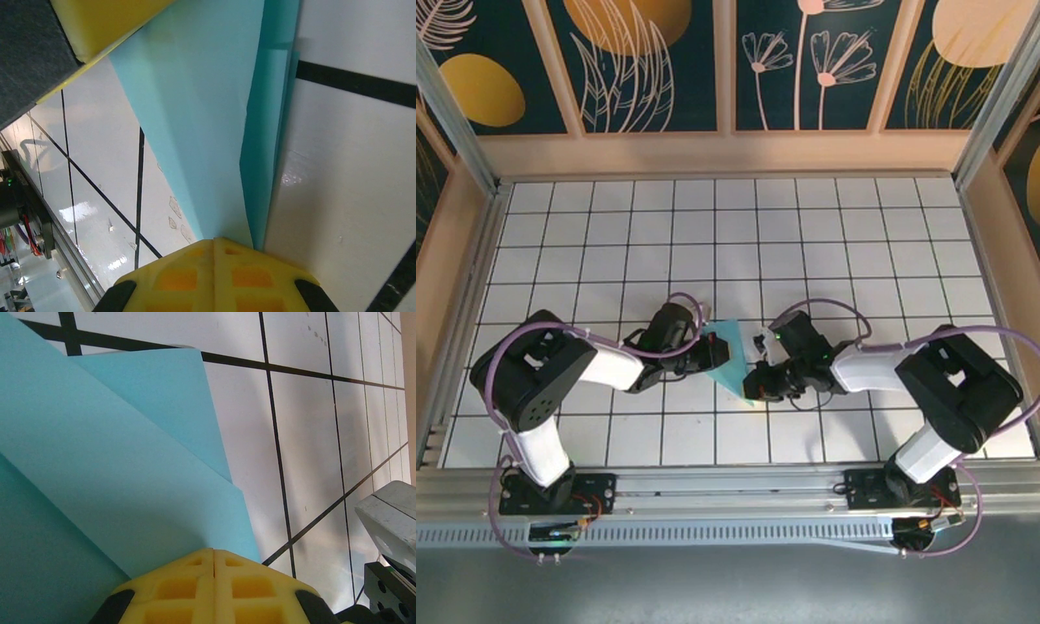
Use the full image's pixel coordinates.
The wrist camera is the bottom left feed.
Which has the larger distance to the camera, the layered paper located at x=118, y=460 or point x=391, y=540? My answer is point x=391, y=540.
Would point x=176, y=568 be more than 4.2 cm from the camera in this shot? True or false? true
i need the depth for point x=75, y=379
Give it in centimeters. Roughly 6.9 cm from the viewpoint.
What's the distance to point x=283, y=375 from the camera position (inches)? 5.9 in from the camera.
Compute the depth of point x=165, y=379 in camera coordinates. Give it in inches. Approximately 3.5 in.
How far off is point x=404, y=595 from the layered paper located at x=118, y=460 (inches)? Around 6.2 in.
